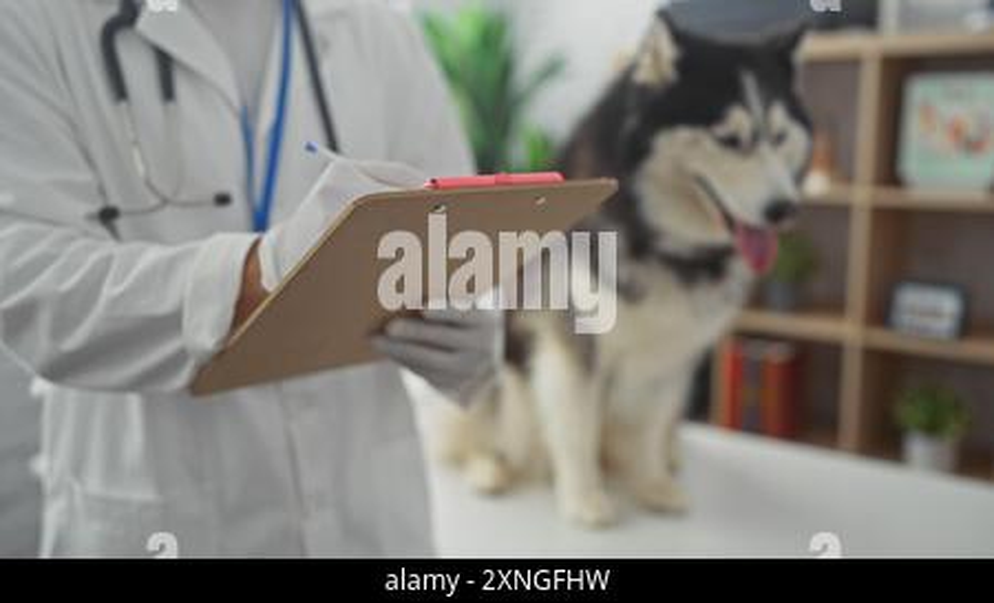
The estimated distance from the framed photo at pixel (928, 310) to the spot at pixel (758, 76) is 1.6 m.
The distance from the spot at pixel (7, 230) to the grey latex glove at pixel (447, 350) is 0.4 m.
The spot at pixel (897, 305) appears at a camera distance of 2.8 m.
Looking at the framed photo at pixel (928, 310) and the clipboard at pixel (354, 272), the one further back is the framed photo.
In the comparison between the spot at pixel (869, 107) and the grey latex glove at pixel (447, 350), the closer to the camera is the grey latex glove at pixel (447, 350).
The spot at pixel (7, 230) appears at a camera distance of 1.0 m.
